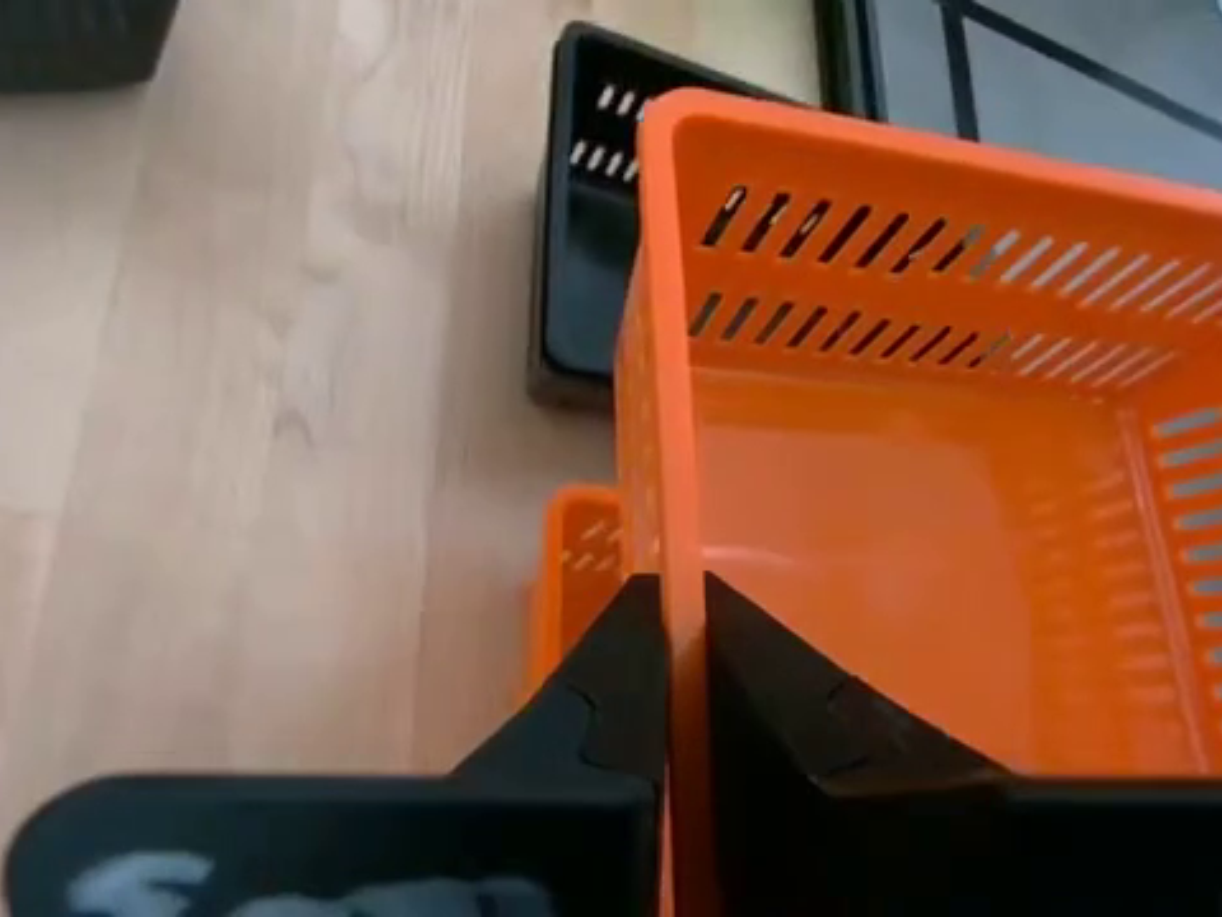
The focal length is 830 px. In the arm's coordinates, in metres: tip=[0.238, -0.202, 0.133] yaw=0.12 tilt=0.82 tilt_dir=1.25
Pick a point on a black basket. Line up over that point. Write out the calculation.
Black basket: pixel (614, 72)
Where the gripper would land: (419, 689)
Offset right in the image ≈ 0.030 m
Offset up in the image ≈ 0.175 m
Image right, in the arm's axes = (cos(yaw), sin(yaw)) = (cos(0.12), sin(0.12)) = (0.993, 0.120)
Image up, in the arm's axes = (-sin(yaw), cos(yaw)) = (-0.120, 0.993)
Move = offset right × image right + offset up × image up = 0.030 × (0.993, 0.120) + 0.175 × (-0.120, 0.993) = (0.009, 0.177) m
Target = tip + move = (0.238, -0.202) + (0.009, 0.177) = (0.247, -0.025) m
Length of the move = √(0.009² + 0.177²) = 0.177 m
Lined up before moving (within 0.02 m)? 0.177 ≥ 0.02, so no
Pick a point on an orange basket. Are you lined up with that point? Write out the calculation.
Orange basket: pixel (1009, 429)
Where the gripper would land: (419, 689)
Offset right in the image ≈ 0.099 m
Offset up in the image ≈ 0.050 m
Image right, in the arm's axes = (cos(yaw), sin(yaw)) = (cos(0.12), sin(0.12)) = (0.993, 0.120)
Image up, in the arm's axes = (-sin(yaw), cos(yaw)) = (-0.120, 0.993)
Move = offset right × image right + offset up × image up = 0.099 × (0.993, 0.120) + 0.050 × (-0.120, 0.993) = (0.092, 0.062) m
Target = tip + move = (0.238, -0.202) + (0.092, 0.062) = (0.330, -0.140) m
Length of the move = √(0.092² + 0.062²) = 0.111 m
Lined up (within 0.02 m)? 0.111 ≥ 0.02, so no
